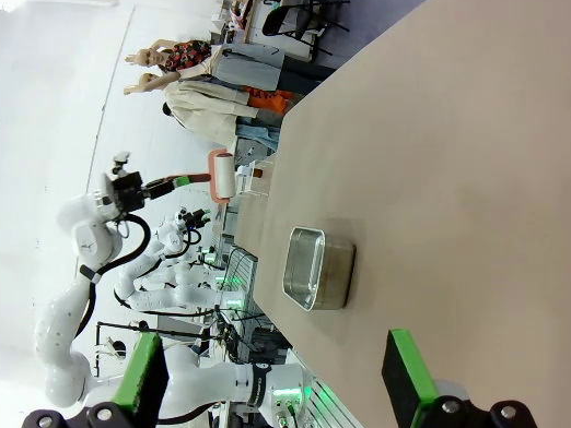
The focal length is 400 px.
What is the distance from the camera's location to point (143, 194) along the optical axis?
0.896m

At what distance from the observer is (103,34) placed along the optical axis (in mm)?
4112

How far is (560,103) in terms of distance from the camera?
0.858 feet

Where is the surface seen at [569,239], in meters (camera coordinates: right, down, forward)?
(0.210, 0.016, 0.241)

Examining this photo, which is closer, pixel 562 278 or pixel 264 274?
pixel 562 278

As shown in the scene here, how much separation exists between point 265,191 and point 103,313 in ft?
8.513

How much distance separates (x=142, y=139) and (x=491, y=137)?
171.02 inches

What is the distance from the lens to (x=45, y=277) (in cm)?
386.8

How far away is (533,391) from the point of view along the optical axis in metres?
0.238

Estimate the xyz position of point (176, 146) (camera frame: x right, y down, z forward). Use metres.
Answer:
(-1.221, -0.766, 4.323)

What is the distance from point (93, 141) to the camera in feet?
13.313

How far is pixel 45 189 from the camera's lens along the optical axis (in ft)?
12.772

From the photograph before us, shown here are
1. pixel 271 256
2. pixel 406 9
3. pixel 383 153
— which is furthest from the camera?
pixel 406 9

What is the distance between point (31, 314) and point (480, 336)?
4.773 metres

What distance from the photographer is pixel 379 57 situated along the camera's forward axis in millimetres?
626

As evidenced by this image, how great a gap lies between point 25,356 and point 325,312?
182.47 inches

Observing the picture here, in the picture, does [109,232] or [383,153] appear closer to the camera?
[383,153]

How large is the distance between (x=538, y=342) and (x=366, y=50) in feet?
1.909

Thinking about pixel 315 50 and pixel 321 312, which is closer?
pixel 321 312

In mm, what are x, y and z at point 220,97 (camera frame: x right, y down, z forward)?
(-502, -908, 2973)

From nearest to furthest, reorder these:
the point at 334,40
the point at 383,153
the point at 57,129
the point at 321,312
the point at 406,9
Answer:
the point at 383,153 → the point at 321,312 → the point at 406,9 → the point at 334,40 → the point at 57,129

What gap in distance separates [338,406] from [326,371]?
30.3 cm

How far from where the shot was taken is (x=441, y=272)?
0.388 meters
